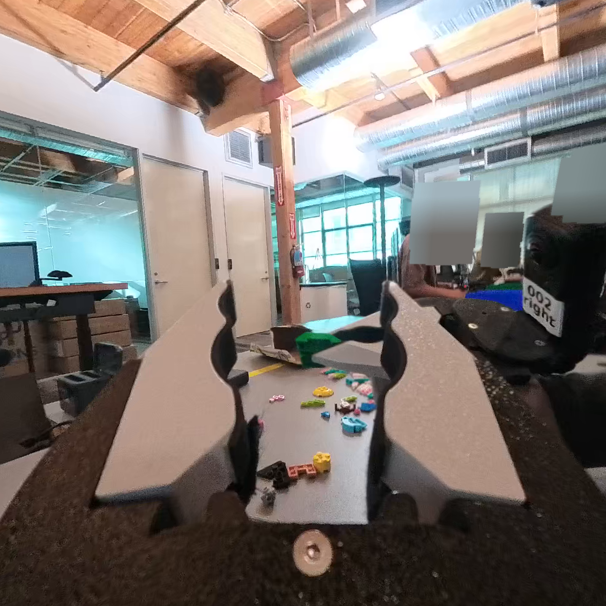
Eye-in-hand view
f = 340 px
**Which of the two, the spot at <113, 366> or the spot at <131, 128>, is further from the camera?**
the spot at <131, 128>

**Looking at this photo, is the spot at <174, 347> or the spot at <331, 102> farther from where the picture was taken?**
the spot at <331, 102>

**What is the direct line distance between the spot at <131, 128> and the spot at <83, 451>? Answer in centimetres. Roughly is fine. Write numbers in words.**
four hundred seventy-five centimetres

